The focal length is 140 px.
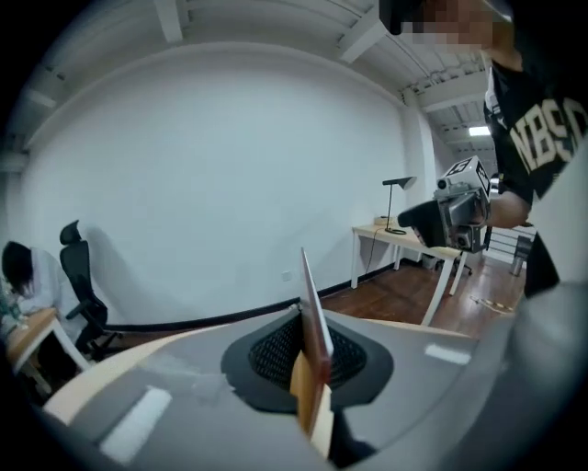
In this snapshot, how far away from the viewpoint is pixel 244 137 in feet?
2.803

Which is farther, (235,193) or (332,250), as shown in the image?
(332,250)

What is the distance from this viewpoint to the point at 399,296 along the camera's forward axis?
1277 millimetres

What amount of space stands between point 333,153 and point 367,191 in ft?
1.805

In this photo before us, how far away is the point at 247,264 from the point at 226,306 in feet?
1.513

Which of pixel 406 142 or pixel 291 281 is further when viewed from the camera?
pixel 406 142

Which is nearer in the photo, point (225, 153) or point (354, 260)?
point (225, 153)

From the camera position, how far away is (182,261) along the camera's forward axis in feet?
2.930

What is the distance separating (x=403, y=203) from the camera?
1.650 meters

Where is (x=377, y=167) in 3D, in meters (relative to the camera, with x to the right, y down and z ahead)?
(0.881, -0.845, 1.353)

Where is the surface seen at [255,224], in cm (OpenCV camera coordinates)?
(-33.9, -13.6, 105.6)

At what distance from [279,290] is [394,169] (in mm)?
1976

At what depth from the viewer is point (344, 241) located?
140.5 centimetres

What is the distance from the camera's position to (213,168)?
32.94 inches

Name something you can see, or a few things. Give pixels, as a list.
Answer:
- lamp (398, 181)
- card stand (312, 322)
- office chair (79, 275)

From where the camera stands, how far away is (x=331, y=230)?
1.311m

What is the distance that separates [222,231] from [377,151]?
1778 mm

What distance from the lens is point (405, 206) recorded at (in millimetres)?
1685
